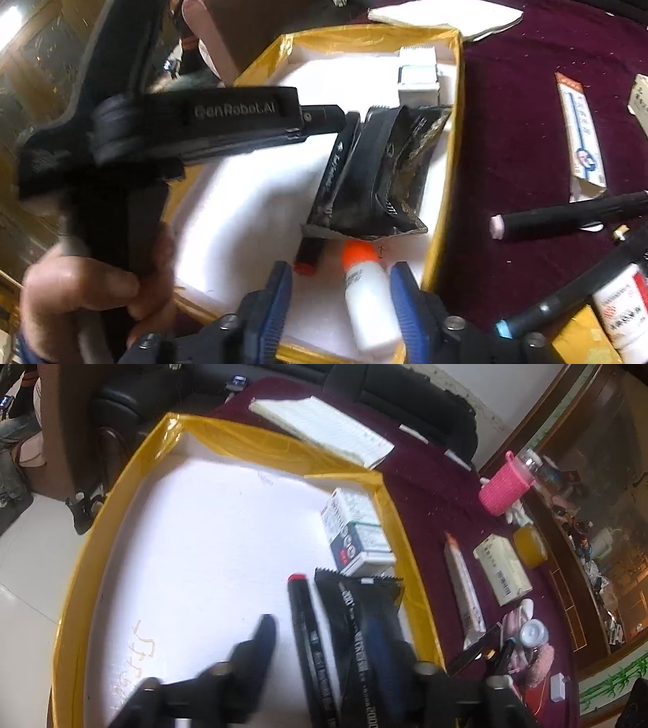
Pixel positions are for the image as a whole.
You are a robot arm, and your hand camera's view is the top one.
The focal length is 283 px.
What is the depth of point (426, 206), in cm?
17.8
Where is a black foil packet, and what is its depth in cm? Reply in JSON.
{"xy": [389, 172], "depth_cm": 16.0}
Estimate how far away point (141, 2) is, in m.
0.07
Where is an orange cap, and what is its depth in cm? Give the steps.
Pixel: (359, 253)
Endpoints: (340, 257), (372, 247)
Apparent size = √((372 − 340)² + (257 − 247)²) = 34 px
Real size ≈ 1.9 cm
Distance = focal length × real size ÷ apparent size = 283 × 1.9 ÷ 34 = 15.8 cm
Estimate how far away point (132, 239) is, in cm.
9.6
